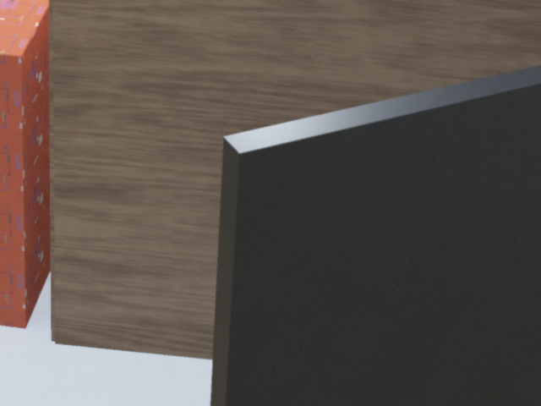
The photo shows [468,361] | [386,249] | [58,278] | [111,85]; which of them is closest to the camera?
[386,249]

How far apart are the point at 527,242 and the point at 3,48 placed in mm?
592

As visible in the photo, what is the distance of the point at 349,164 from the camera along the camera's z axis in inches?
44.40

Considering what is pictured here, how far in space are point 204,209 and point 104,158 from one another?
0.101m

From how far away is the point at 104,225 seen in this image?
1.702 metres

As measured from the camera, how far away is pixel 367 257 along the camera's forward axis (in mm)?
1176

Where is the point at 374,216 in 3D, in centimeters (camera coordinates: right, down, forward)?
(6.4, 0.9, 116.1)

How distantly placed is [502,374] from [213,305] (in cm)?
48.9

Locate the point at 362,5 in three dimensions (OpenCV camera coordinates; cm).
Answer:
(7.6, -16.3, 156.1)

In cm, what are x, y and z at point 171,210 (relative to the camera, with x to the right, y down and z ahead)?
(-8.9, 0.6, 168.6)

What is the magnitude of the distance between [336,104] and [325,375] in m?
0.447

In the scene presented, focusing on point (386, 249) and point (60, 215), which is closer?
point (386, 249)

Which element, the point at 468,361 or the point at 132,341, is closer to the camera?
the point at 468,361

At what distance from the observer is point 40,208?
5.893 feet

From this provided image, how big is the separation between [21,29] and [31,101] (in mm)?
66

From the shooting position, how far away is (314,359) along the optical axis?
1.199 metres

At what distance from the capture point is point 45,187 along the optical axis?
1.804m

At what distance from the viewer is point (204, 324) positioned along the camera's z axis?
5.743ft

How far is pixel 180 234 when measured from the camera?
169.9cm

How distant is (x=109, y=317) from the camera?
175.6cm

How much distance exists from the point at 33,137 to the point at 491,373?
595 millimetres

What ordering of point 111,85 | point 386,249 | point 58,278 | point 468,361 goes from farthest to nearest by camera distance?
point 58,278 → point 111,85 → point 468,361 → point 386,249
